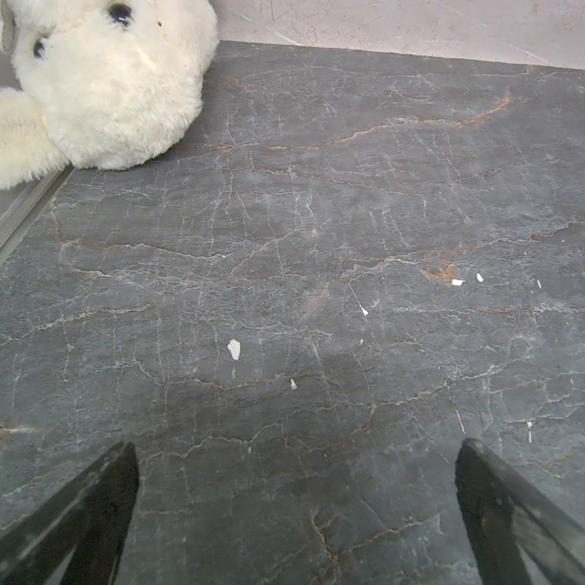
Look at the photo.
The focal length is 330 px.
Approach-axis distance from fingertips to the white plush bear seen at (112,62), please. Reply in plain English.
Depth-wise, along the approach, the white plush bear lies in front of the fingers by 15.2 cm.

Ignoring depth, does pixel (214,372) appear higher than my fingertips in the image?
Yes.

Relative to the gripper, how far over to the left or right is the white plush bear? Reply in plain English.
The left/right gap between the gripper fingers and the white plush bear measures 10.1 cm to the left.

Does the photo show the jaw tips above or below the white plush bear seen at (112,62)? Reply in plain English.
The jaw tips appear below the white plush bear seen at (112,62) in the photo.

